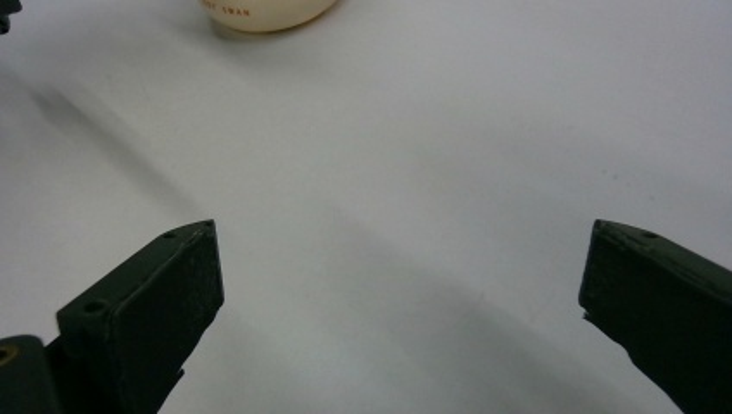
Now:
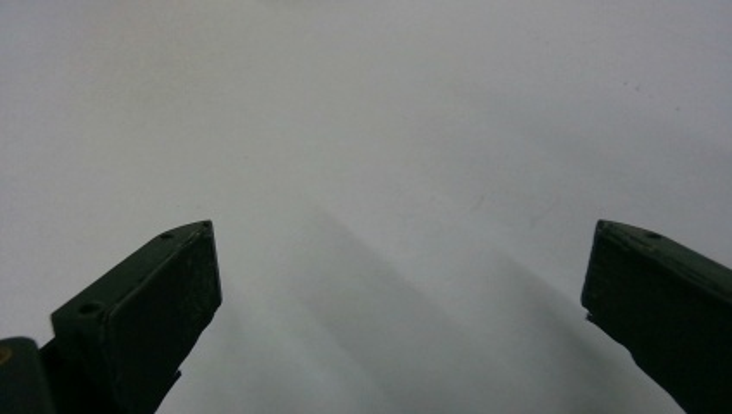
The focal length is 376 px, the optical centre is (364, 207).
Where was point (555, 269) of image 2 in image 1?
[554, 367]
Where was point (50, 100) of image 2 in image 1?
[44, 191]
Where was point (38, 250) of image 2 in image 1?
hidden
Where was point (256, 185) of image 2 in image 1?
[261, 284]
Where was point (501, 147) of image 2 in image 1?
[495, 239]
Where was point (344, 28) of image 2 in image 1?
[337, 113]
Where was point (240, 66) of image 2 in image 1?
[237, 153]
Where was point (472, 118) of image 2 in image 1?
[465, 208]
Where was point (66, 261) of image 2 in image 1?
hidden
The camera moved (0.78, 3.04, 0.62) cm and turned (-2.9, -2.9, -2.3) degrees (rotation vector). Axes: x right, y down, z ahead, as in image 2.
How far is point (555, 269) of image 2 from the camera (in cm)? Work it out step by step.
Match in image 1: (554, 367)
Lens distortion: small
With the camera's turn undone = (554, 367) rotated by (2.9, 2.9, 2.3) degrees = (568, 357)
Shift in y = 357 - 269 = 88 px
Pixels from centre = 357 - 207 = 150 px
Depth = (focal length × move down - pixels from centre × move ahead) / shift = (376 × 3.04 - 150 × 0.62) / 88 = (1143.04 - 93) / 88 = 1050.04 / 88 = 11.9 cm
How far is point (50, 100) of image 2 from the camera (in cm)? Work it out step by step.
Match in image 1: (44, 191)
Lens distortion: small
With the camera's turn undone = (44, 191) rotated by (2.9, 2.9, 2.3) degrees = (75, 161)
Shift in y = 161 - 100 = 61 px
Pixels from centre = 161 - 207 = -46 px
Depth = (focal length × move down - pixels from centre × move ahead) / shift = (376 × 3.04 - (-46) × 0.62) / 61 = (1143.04 - (-28.52)) / 61 = 1171.56 / 61 = 19.2 cm
